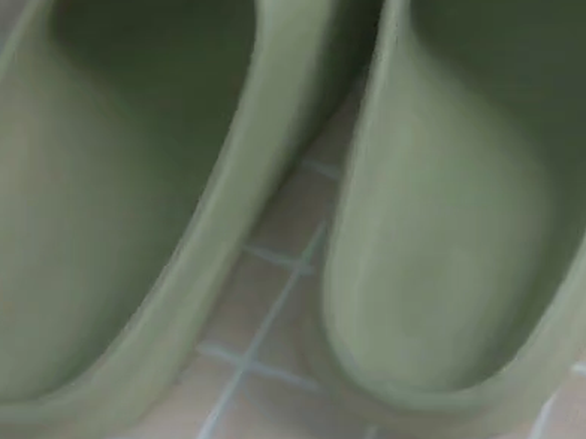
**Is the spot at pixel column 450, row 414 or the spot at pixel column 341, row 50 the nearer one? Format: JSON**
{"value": "spot at pixel column 450, row 414"}

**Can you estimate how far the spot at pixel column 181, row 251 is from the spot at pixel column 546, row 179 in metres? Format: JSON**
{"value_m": 0.124}

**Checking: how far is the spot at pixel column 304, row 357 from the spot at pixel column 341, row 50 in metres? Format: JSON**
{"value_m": 0.109}

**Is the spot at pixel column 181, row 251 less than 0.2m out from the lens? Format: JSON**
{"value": false}

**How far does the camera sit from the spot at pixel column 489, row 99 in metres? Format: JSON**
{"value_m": 0.474}

